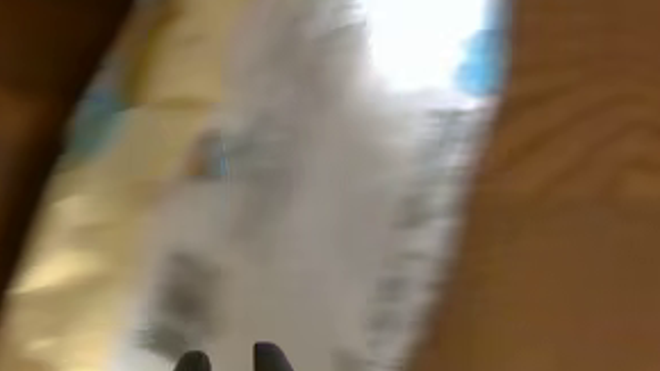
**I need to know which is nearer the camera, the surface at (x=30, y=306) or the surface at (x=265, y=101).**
the surface at (x=30, y=306)

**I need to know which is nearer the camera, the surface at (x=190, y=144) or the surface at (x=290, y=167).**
the surface at (x=190, y=144)

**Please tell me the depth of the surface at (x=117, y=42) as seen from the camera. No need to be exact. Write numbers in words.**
twenty centimetres

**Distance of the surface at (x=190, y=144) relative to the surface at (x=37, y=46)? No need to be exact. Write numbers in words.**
five centimetres

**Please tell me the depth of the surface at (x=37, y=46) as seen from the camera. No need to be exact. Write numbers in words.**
nineteen centimetres

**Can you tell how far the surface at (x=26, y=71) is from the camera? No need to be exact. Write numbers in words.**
nineteen centimetres

